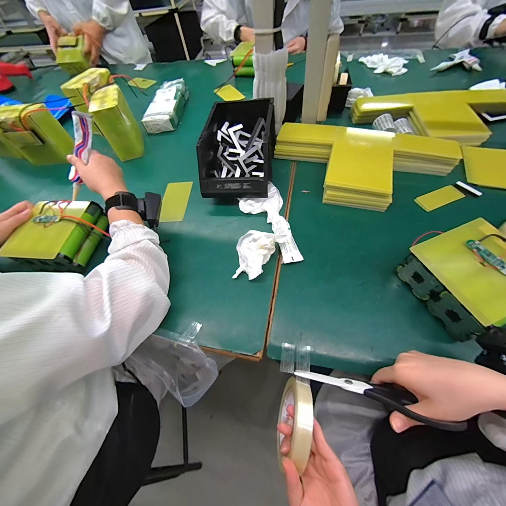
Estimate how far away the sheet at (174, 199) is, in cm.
57.3
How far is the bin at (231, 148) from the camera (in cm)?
56.9
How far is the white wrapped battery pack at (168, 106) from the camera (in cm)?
81.0
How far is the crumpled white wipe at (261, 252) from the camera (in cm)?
42.8
